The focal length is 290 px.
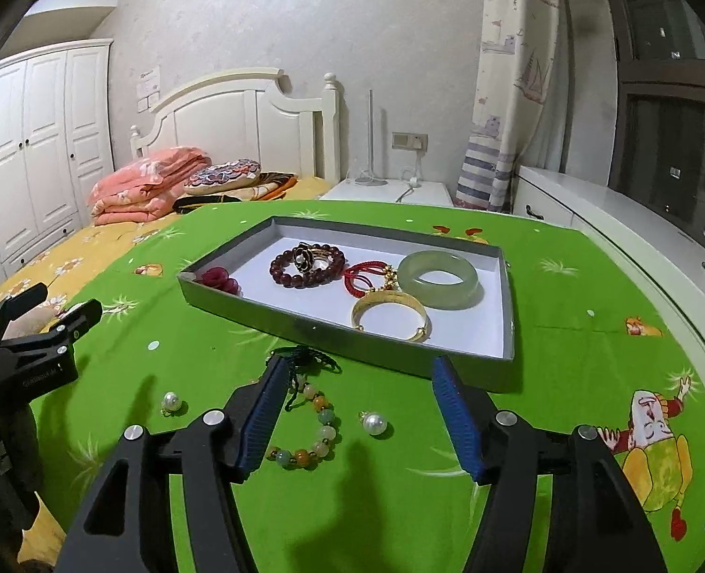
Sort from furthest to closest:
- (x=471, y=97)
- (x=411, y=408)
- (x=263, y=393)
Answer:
(x=471, y=97) > (x=411, y=408) > (x=263, y=393)

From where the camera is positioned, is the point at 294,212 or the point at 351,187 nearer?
the point at 294,212

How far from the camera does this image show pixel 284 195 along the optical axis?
1217 mm

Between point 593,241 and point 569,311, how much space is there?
11.33 inches

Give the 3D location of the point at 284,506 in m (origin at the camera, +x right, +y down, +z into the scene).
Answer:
(-0.036, 0.113, 0.115)

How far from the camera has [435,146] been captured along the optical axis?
4.141ft

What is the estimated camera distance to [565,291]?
0.859 ft

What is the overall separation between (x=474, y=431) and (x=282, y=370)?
70 millimetres

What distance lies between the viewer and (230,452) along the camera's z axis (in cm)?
6.3

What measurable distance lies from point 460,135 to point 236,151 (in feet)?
3.949

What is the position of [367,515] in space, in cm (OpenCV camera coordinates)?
(0.6, 11.4, 11.1)

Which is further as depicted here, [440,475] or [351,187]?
[351,187]

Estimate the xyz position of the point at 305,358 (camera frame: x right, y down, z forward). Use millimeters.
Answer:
(-32, 49, 191)

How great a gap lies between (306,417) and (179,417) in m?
0.091

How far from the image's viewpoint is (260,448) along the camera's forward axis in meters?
0.073

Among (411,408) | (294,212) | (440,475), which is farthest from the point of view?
(294,212)

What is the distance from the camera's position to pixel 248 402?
8.2cm

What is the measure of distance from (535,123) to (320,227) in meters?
0.819

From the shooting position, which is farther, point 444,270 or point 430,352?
point 444,270

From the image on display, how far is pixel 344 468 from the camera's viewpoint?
13.5cm

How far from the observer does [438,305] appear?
0.242 meters

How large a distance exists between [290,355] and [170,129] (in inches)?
77.85

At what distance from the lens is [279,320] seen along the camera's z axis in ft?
0.684
